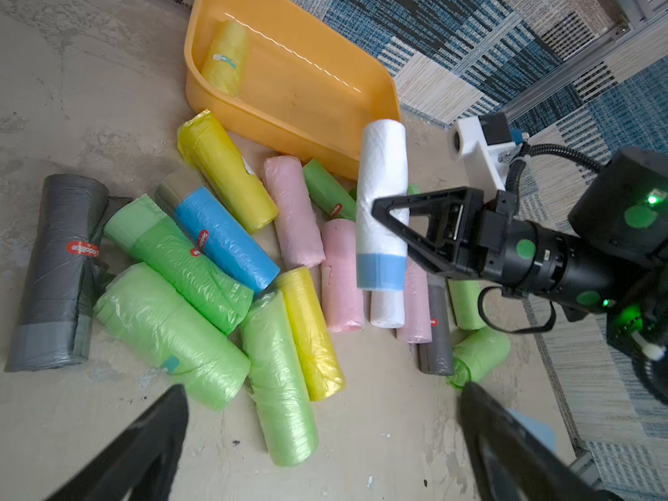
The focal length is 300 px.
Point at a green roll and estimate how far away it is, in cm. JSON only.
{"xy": [141, 309], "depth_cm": 23.9}
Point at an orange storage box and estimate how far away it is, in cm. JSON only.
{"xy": [317, 88], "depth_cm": 53.6}
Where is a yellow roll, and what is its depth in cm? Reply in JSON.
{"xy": [207, 148], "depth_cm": 33.2}
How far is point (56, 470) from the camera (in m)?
0.218
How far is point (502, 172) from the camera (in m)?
0.275
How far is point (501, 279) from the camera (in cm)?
24.5
